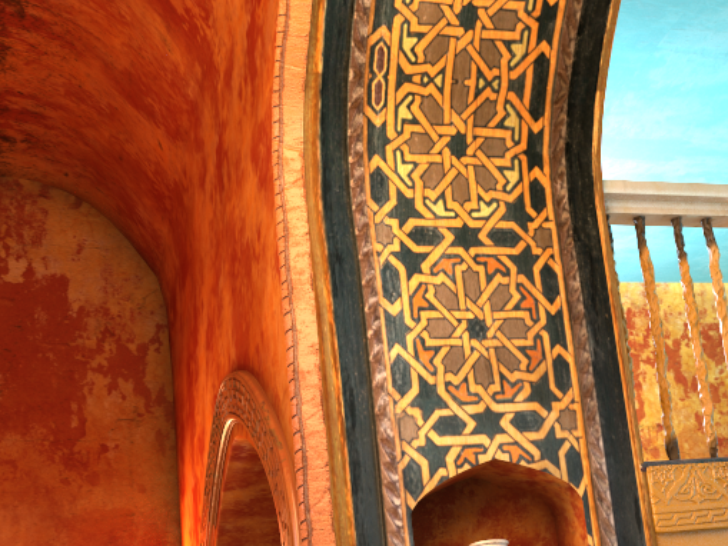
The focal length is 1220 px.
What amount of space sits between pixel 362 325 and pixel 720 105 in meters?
3.67

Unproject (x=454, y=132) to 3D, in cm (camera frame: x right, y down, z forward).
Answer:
(32, -50, 450)

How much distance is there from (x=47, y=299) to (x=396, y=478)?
5086 millimetres

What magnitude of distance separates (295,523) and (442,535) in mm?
534

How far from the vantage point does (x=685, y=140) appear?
24.2ft

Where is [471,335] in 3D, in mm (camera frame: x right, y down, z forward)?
(377, 217, 4251)

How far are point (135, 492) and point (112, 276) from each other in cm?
153

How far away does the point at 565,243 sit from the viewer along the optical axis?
14.7 feet

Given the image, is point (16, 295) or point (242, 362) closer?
point (242, 362)

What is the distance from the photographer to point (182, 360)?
7908 millimetres

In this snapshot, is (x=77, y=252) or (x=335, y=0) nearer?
(x=335, y=0)

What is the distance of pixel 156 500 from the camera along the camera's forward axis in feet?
26.8

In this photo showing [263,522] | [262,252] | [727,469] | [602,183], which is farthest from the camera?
[263,522]

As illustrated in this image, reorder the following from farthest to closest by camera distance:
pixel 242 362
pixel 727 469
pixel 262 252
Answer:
pixel 242 362 → pixel 262 252 → pixel 727 469

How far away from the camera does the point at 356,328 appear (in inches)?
164

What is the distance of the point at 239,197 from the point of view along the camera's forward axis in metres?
5.66

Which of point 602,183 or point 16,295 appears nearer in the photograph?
point 602,183

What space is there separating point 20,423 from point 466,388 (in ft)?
15.7

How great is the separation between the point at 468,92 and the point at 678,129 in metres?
3.12

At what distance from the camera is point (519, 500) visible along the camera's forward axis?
433 centimetres

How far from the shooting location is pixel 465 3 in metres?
4.39

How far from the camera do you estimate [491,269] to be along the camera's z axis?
437 cm

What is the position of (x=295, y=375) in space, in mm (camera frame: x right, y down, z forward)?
(-218, 341, 4082)
